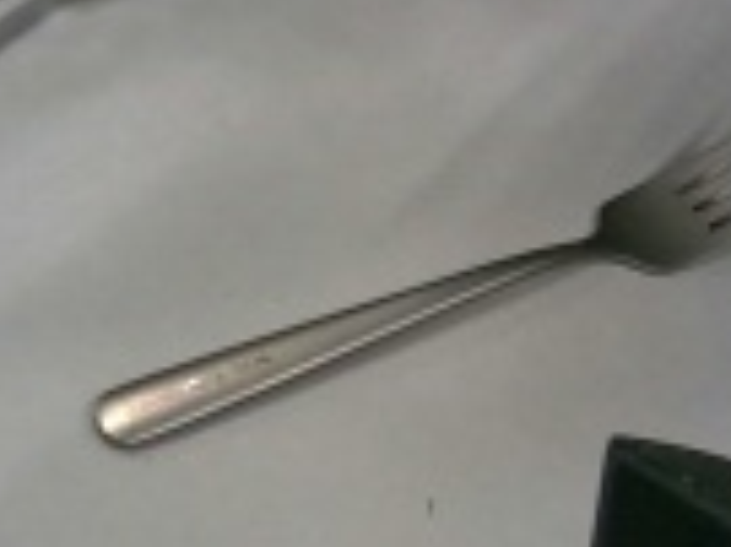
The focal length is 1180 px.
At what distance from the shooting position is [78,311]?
9.27 inches

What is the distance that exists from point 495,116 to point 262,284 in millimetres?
86

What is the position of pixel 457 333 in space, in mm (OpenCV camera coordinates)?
(18, 13, 265)

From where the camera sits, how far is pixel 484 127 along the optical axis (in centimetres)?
30.9

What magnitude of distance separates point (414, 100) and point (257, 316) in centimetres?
8.3

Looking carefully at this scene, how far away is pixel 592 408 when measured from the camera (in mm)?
264

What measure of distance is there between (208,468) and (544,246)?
0.104 m

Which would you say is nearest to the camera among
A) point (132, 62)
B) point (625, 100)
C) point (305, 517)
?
point (305, 517)

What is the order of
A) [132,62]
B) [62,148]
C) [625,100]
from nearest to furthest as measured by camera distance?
[62,148] → [132,62] → [625,100]

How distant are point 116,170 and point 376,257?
61 mm

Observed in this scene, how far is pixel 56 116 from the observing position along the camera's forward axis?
266mm

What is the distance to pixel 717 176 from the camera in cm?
32.2

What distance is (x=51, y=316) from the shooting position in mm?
232

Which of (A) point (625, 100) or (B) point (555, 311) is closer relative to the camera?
(B) point (555, 311)

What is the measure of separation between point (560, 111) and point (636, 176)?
2.5 cm

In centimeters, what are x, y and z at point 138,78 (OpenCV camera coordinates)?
(-5.4, -4.6, 28.2)

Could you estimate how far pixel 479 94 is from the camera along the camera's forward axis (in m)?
0.316

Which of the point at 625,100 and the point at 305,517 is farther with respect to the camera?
the point at 625,100

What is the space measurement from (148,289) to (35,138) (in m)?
0.047

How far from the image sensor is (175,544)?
8.30 inches

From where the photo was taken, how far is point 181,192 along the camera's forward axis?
0.868ft

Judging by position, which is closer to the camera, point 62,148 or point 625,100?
point 62,148

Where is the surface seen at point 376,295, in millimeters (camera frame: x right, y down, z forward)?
(1, 5, 265)
